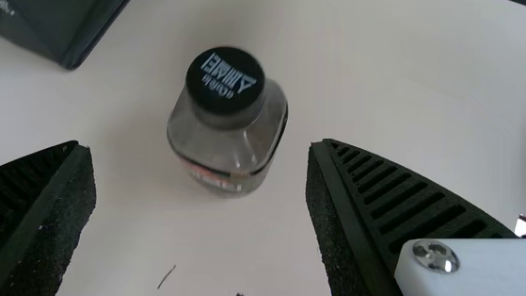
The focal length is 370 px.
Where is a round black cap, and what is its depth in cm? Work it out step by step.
Pixel: (226, 78)
Endpoints: (189, 93), (261, 67)
Apparent size = √((261 - 189)² + (93 - 67)²) = 77 px
Physical size ≈ 3.6 cm
Depth = focal length · physical size / apparent size = 370 · 3.6 / 77 = 17.3 cm
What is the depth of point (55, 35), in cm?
33.1
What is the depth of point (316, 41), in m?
0.364
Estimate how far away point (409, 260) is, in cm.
6.7
